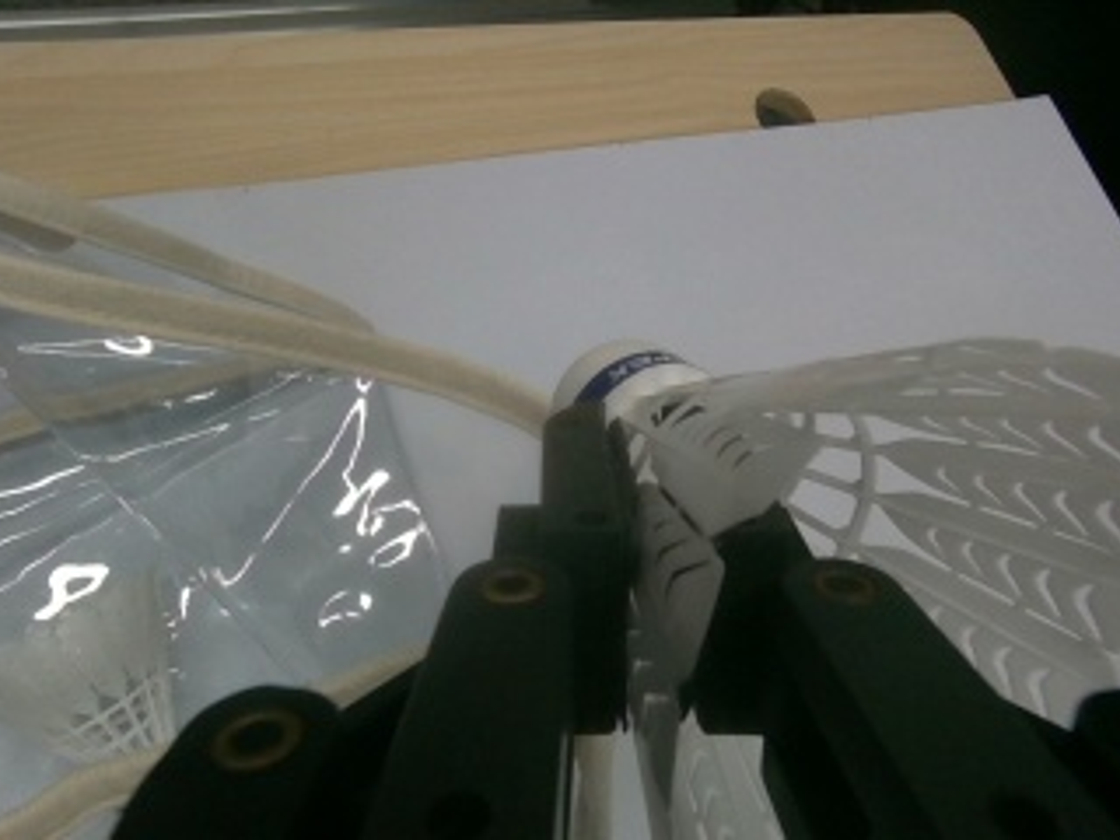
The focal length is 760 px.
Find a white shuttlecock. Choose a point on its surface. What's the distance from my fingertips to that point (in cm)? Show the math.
Where the fingertips would meet: at (625, 471), depth ≈ 11.4 cm
White shuttlecock: at (71, 684), depth ≈ 25.3 cm
Forward = object depth - fingertip depth = 25.3 - 11.4 = 13.9 cm
Right of the fingertips ≈ -17.4 cm
Down from the fingertips ≈ 8.1 cm
Total distance = √(forward² + right² + down²) = √(13.9² + (-17.4)² + 8.1²) = 23.7 cm
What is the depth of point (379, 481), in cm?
31.8
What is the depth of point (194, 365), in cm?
30.1
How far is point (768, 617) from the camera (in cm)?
7.7
